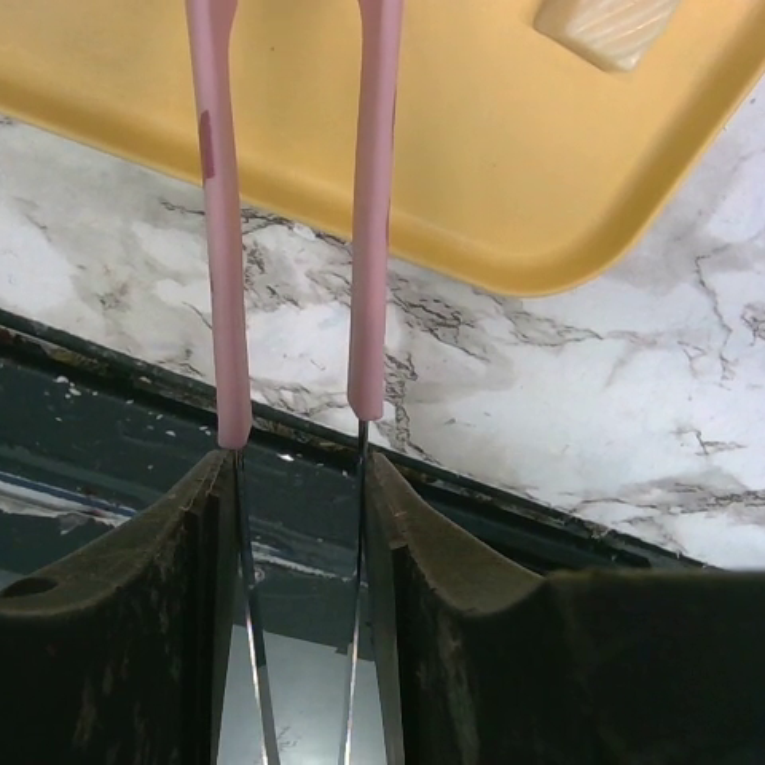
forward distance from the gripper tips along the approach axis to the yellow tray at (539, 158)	89 millimeters
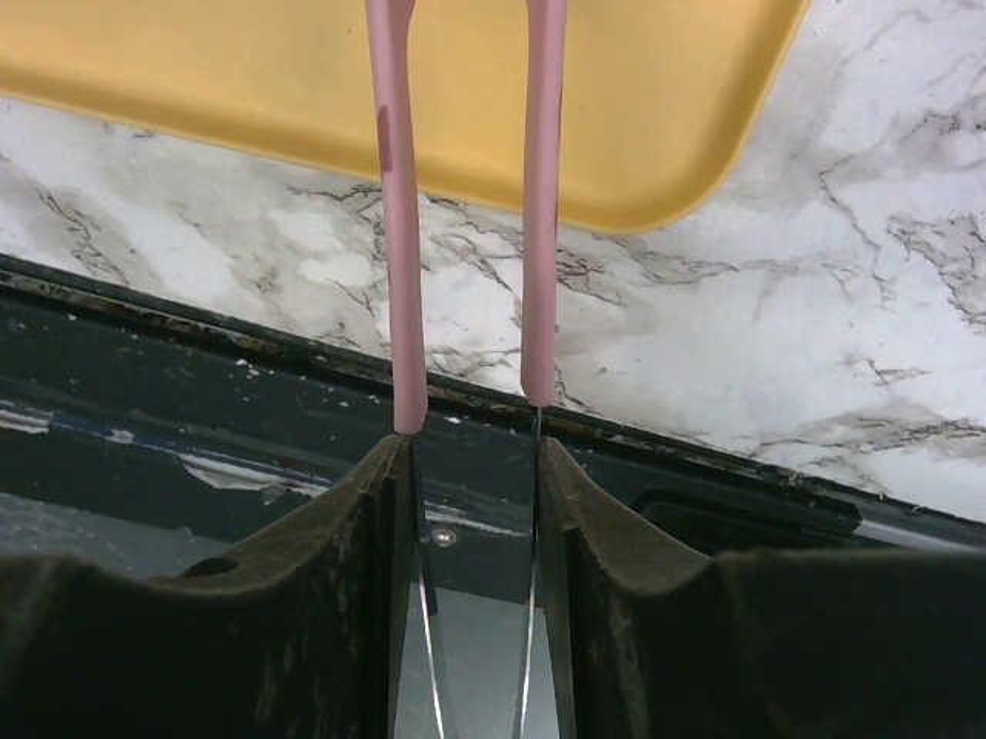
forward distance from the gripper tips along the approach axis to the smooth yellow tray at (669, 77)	101 millimeters
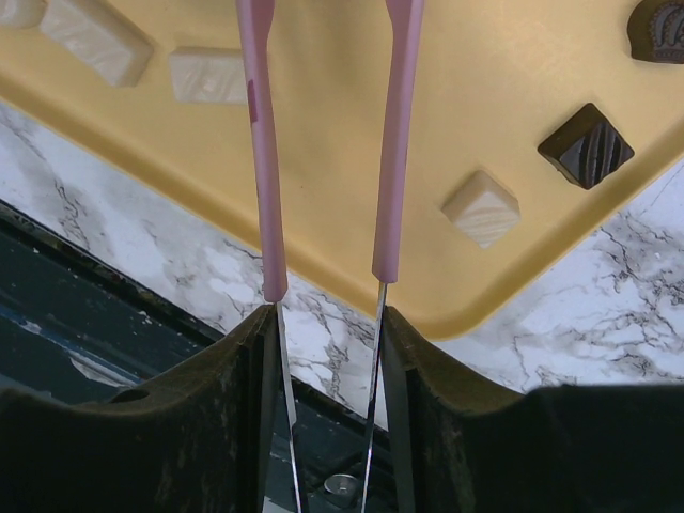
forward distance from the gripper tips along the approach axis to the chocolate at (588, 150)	61 millimeters
